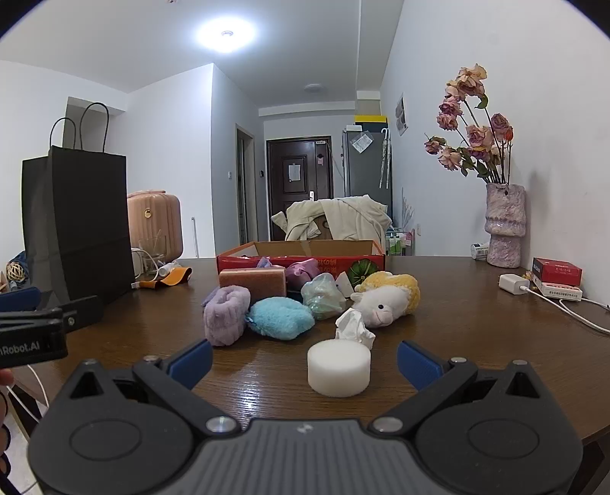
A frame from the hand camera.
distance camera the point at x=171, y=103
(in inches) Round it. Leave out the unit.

101

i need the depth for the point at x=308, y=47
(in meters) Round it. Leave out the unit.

2.27

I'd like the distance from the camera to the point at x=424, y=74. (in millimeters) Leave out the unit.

1296

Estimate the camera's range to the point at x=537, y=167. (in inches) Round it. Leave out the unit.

20

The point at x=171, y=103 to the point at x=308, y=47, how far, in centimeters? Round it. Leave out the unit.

165

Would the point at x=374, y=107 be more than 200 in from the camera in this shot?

No

